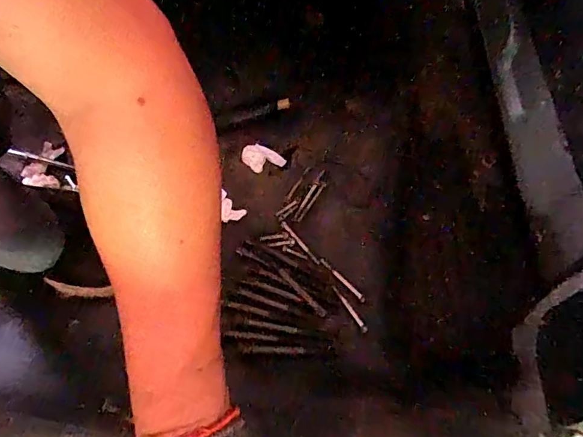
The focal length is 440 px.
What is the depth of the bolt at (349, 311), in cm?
48.7
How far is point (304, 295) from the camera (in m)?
0.480
